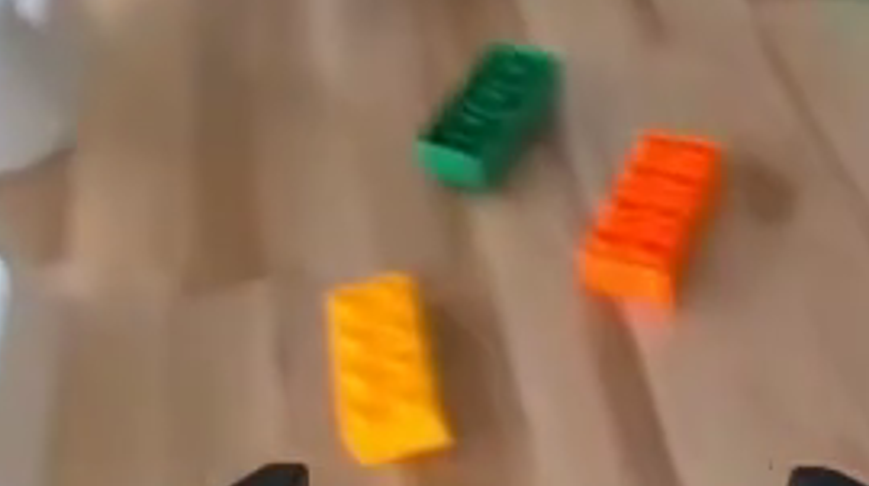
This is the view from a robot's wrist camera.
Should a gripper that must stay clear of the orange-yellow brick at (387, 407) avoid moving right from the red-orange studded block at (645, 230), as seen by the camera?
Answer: no
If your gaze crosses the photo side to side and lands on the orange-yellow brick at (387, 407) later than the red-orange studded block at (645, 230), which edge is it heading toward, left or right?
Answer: left
